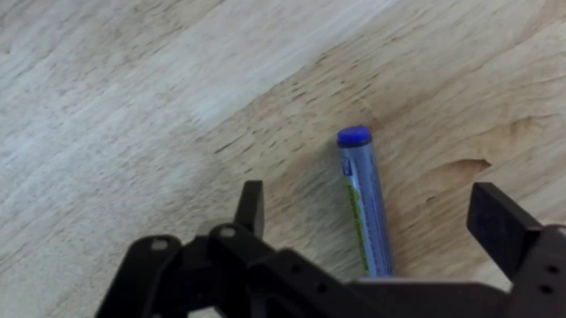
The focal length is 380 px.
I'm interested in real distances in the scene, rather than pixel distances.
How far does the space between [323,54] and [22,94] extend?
17.2 centimetres

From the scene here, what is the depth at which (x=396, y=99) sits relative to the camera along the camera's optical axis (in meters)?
0.20

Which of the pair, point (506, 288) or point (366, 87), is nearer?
point (366, 87)

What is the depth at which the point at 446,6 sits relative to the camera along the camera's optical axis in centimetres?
19.0

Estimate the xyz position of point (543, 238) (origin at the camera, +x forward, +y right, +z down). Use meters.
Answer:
(0.111, 0.077, 0.023)

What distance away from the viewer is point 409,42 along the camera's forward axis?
0.645 ft

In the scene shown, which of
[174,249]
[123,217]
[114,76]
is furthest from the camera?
[123,217]

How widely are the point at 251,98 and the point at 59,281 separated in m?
0.18

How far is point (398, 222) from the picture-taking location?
0.735ft

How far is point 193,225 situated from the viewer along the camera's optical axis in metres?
0.24

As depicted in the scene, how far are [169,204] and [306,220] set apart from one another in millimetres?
82

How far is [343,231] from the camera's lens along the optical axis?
0.23 m

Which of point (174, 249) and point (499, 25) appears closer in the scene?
point (174, 249)

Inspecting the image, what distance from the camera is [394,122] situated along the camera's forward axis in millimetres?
209

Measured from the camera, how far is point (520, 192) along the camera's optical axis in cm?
21.3

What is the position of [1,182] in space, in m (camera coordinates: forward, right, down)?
(0.240, -0.171, 0.014)

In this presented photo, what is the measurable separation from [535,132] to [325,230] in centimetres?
12.8

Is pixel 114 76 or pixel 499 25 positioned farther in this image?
pixel 114 76

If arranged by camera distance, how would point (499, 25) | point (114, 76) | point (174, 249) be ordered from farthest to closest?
point (114, 76)
point (499, 25)
point (174, 249)

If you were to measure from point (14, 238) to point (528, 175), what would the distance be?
312mm

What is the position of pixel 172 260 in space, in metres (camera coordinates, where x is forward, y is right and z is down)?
(0.103, -0.029, 0.027)

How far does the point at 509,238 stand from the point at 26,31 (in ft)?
0.83

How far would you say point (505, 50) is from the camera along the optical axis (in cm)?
19.3
